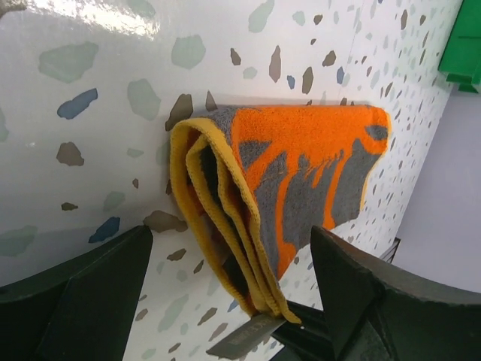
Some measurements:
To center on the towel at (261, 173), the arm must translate right.
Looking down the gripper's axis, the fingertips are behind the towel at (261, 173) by 4.0 centimeters.
